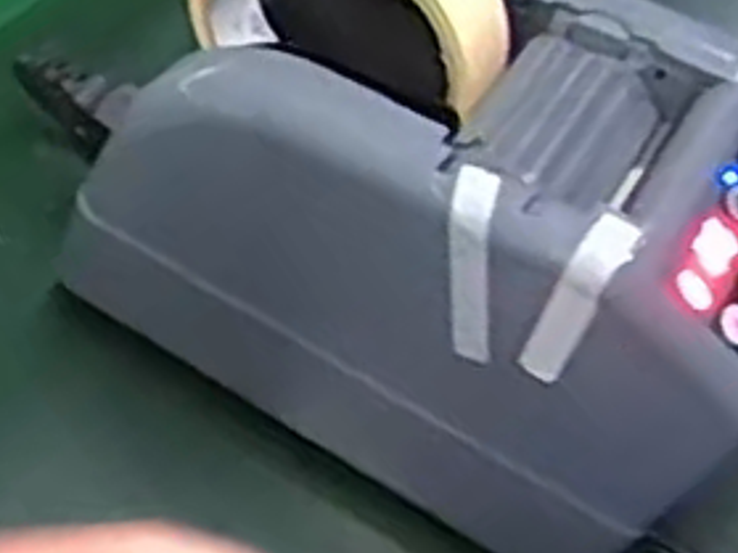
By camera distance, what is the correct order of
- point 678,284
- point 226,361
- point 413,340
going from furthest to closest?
point 226,361 → point 413,340 → point 678,284

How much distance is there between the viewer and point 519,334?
402mm

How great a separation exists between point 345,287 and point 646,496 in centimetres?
10.1

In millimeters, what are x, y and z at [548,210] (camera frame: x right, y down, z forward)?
(46, -17, 390)

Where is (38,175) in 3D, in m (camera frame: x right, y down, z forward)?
(-0.120, -0.037, 0.537)

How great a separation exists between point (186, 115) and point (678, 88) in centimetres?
14.1

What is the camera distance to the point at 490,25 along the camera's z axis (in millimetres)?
414

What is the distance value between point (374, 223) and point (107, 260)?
0.108 m

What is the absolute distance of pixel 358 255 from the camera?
41.6 cm

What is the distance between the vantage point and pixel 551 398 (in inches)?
16.13

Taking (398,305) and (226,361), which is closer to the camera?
(398,305)

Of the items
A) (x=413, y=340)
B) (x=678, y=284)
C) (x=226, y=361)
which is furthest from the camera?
(x=226, y=361)

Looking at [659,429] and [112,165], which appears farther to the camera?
[112,165]

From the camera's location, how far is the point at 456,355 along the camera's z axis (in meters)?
0.419

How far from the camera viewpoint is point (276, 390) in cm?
47.1

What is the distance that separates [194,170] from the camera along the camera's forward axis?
16.85 inches

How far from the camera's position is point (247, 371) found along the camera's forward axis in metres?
0.472

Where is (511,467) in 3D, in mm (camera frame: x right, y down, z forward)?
(41, 55, 437)

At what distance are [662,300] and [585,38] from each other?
97mm

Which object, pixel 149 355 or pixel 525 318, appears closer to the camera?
pixel 525 318

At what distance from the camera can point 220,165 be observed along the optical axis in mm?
421

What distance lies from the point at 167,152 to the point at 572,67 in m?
0.118

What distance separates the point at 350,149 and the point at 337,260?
0.038 metres
